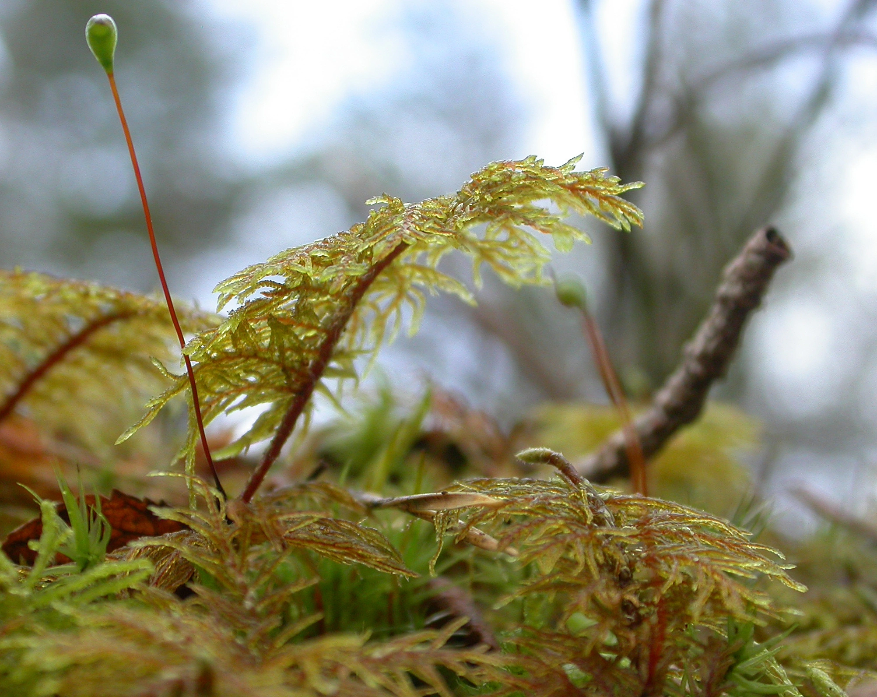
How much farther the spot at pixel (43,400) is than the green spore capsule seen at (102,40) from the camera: 2.5 cm.
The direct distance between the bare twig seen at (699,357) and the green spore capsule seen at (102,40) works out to 3.7 cm.
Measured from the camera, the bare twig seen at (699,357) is 5.2 cm away.
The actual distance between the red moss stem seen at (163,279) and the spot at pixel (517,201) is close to 1.6 cm.
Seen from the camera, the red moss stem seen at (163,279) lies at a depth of 3.8 cm.
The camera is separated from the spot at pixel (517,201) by 3.8 cm.
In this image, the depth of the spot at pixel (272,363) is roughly 3.9 cm.
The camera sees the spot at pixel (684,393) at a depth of 5.5 cm.
